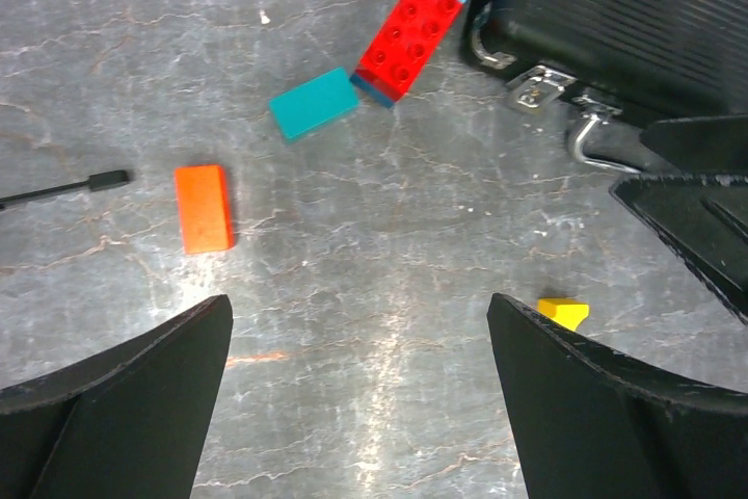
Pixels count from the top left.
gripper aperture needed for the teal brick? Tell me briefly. Maybe 2.5 centimetres.
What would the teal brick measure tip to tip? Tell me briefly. Around 5.1 centimetres, longest side.
